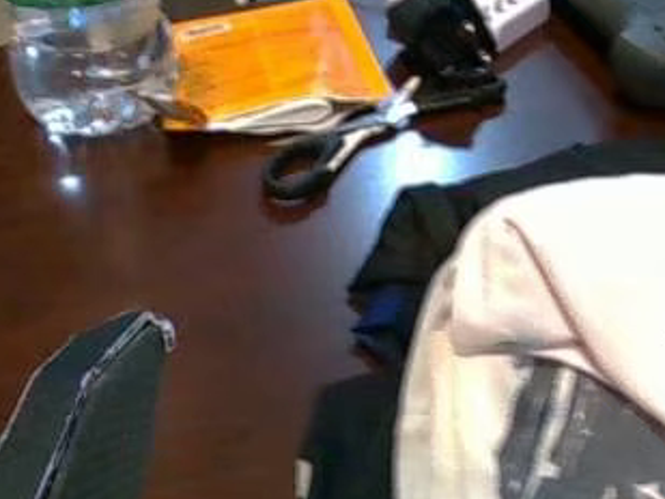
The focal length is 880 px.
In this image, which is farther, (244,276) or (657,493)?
(244,276)

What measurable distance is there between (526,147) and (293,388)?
0.621 ft

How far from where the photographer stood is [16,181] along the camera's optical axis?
0.413 metres

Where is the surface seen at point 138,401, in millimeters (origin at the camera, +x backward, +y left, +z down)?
(-102, 22, 17)

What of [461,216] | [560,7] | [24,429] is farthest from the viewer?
[560,7]

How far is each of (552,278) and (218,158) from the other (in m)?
0.223

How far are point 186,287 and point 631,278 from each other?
7.09 inches

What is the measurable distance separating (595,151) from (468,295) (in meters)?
0.165

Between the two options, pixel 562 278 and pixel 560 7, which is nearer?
pixel 562 278

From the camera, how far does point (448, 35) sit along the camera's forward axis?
46.7cm

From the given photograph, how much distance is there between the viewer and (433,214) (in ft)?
1.095

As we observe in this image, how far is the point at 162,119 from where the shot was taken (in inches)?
17.71

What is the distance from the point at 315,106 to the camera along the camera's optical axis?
17.62 inches

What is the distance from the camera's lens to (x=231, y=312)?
0.339m

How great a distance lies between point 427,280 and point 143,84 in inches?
7.52

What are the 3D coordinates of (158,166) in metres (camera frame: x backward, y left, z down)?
(-0.421, 0.082, -0.040)

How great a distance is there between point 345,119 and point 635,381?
0.837ft

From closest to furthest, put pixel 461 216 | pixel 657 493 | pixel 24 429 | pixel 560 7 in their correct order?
1. pixel 24 429
2. pixel 657 493
3. pixel 461 216
4. pixel 560 7

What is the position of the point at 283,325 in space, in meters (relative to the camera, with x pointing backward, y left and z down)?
(-0.333, 0.018, 0.028)

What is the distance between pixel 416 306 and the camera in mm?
321

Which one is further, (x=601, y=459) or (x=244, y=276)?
(x=244, y=276)

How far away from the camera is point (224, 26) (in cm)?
53.5

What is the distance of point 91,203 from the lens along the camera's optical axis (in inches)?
15.71
